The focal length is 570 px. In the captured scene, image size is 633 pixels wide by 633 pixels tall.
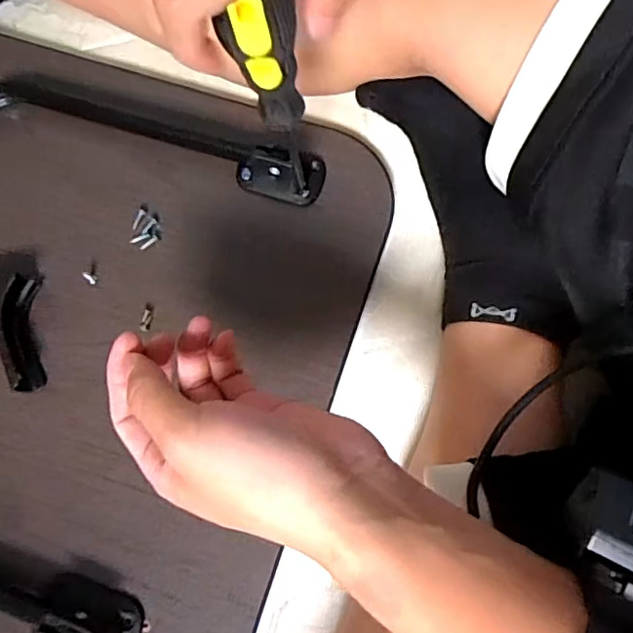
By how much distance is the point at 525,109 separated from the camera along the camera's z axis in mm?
310

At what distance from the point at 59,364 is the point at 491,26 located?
330 millimetres

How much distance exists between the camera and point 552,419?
1.009ft

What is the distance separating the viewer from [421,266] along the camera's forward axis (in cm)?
39.8

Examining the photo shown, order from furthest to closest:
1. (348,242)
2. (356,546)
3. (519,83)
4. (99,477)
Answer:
1. (348,242)
2. (99,477)
3. (519,83)
4. (356,546)

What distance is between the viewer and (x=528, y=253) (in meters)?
0.326

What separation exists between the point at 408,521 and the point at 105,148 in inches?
13.06

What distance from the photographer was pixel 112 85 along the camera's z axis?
430mm

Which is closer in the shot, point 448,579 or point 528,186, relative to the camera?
point 448,579

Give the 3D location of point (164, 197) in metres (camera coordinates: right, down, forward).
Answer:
(-0.106, -0.083, 0.403)

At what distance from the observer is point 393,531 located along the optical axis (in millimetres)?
210

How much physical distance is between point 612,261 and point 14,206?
1.261 feet

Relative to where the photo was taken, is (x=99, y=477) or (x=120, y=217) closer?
(x=99, y=477)

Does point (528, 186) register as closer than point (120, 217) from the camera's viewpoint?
Yes

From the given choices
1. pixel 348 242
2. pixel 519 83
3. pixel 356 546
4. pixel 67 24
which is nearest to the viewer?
pixel 356 546

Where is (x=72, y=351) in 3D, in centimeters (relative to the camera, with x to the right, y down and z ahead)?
(-15.9, 2.3, 38.0)

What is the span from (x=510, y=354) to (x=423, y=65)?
0.184 meters

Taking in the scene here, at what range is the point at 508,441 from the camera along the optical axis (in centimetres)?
30.2

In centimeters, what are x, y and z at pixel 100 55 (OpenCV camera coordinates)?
(-16.9, -20.5, 45.2)

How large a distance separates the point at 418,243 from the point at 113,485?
0.254 meters

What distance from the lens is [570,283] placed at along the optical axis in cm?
31.6

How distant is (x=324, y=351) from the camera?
1.223 ft

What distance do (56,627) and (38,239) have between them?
0.786 feet
